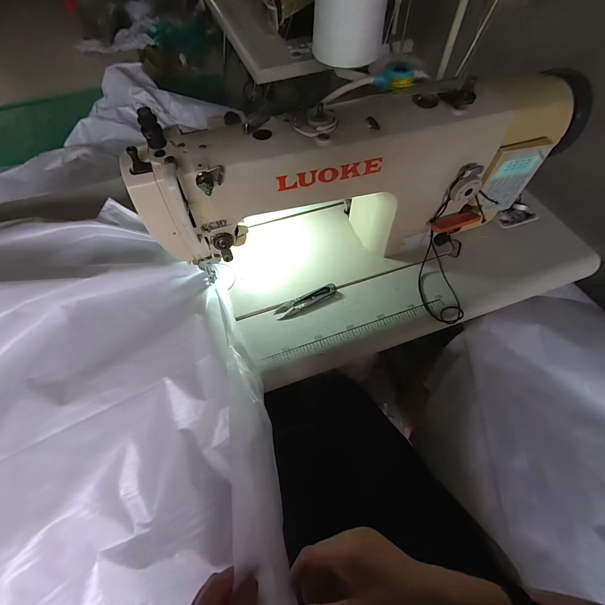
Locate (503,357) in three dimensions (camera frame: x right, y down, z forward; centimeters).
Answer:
(41.1, 11.3, 62.7)

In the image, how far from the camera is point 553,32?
0.805 metres

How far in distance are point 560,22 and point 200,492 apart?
130.0 cm

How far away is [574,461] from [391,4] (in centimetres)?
128.8

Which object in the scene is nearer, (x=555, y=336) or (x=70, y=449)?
(x=70, y=449)

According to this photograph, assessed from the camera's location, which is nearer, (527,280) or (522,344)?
(527,280)

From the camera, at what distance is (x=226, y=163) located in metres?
0.311

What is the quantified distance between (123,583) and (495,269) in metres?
0.699

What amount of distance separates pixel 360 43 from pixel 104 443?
33.26 inches

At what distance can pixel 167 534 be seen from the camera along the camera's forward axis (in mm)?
364

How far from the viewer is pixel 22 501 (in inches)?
12.97

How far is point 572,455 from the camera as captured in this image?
0.531 metres

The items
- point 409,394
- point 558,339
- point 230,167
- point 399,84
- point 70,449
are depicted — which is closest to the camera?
point 230,167

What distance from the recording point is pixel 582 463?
0.526m

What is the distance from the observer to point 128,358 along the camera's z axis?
40.2 centimetres

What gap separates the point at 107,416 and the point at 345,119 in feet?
1.456

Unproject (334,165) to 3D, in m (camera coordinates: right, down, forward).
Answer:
(0.036, -0.154, 0.343)

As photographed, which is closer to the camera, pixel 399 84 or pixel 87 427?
pixel 87 427

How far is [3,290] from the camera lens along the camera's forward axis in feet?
1.244

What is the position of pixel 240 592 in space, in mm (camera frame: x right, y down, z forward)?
(-57, 268, 283)

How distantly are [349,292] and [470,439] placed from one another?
15.00 inches

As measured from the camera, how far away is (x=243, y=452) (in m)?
0.331

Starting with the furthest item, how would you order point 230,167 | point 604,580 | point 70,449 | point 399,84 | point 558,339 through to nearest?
1. point 558,339
2. point 604,580
3. point 399,84
4. point 70,449
5. point 230,167
